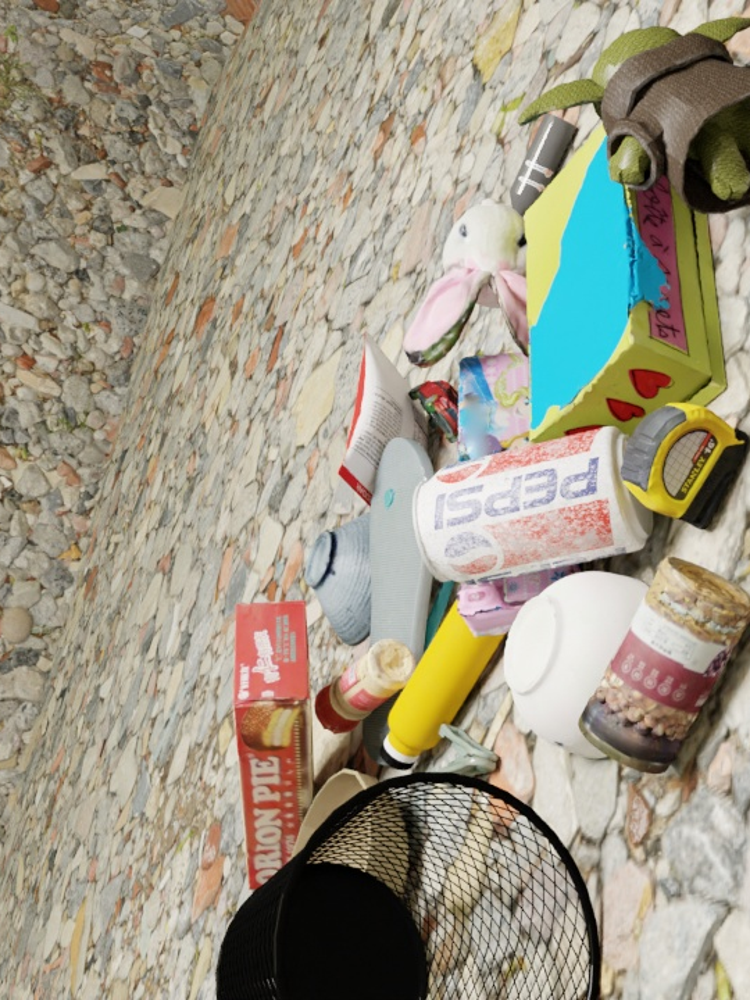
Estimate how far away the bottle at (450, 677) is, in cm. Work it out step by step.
Endpoints: (472, 632), (390, 768)
Physical span: about 11.7 cm
Span in pixels = sqrt((472 - 390)^2 + (768 - 632)^2) = 159 px
Focal length: about 1270 px
Distance = focal length * physical span / span in pixels = 1270 * 11.7 / 159 = 93.5 cm
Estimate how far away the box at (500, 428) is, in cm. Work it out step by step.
Endpoints: (507, 352), (507, 632)
Physical span: about 19.7 cm
Span in pixels = 632 - 352 = 280 px
Distance = focal length * physical span / span in pixels = 1270 * 19.7 / 280 = 89.4 cm
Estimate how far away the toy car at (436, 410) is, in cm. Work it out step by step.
Endpoints: (413, 387), (455, 442)
Physical span: about 6.0 cm
Span in pixels = sqrt((455 - 413)^2 + (442 - 387)^2) = 69 px
Distance = focal length * physical span / span in pixels = 1270 * 6.0 / 69 = 110.4 cm
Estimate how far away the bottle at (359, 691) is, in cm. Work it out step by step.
Endpoints: (321, 724), (408, 648)
Physical span: about 9.0 cm
Span in pixels = sqrt((408 - 321)^2 + (724 - 648)^2) = 116 px
Distance = focal length * physical span / span in pixels = 1270 * 9.0 / 116 = 98.5 cm
